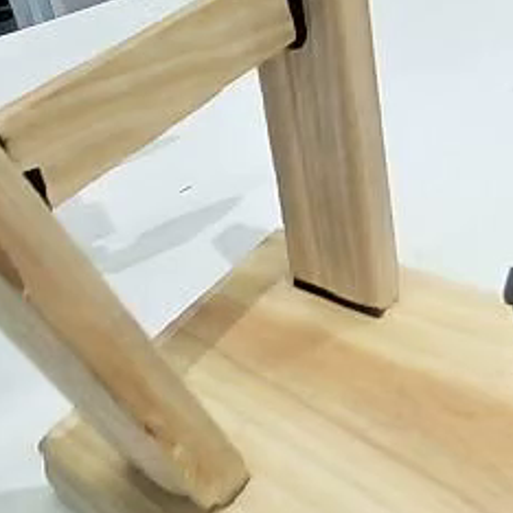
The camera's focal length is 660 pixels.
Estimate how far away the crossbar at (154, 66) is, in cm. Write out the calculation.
True size: about 2.5 cm
Endpoints: (136, 35), (183, 117)
Size in pixels = sqrt((183 - 136)^2 + (117 - 35)^2) = 95 px
Depth = focal length * true size / size in pixels = 660 * 2.5 / 95 = 17.4 cm
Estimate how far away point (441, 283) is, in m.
0.24
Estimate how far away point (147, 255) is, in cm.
33.2
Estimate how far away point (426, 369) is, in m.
0.21
